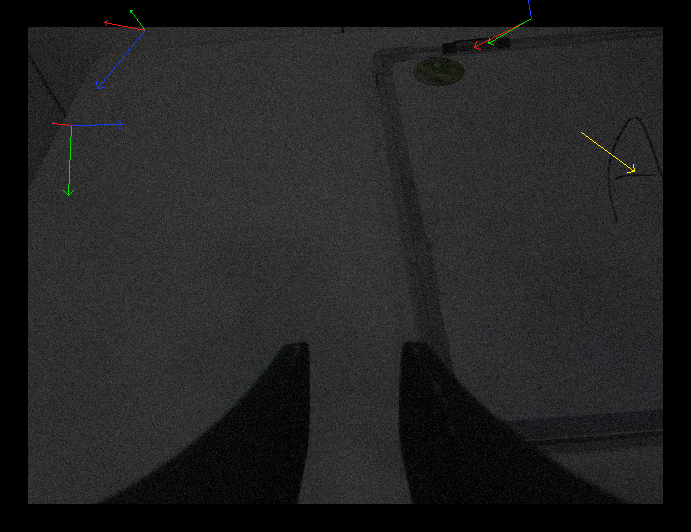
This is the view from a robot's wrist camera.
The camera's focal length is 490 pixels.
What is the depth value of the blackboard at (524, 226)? ~394 mm
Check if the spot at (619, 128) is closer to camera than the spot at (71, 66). Yes
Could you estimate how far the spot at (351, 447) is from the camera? ~303 mm
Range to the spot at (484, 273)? ~369 mm
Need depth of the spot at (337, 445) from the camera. ~304 mm
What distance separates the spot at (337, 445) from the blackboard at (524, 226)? ~223 mm
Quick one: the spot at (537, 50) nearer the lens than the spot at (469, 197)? No
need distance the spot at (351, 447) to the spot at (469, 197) ~226 mm
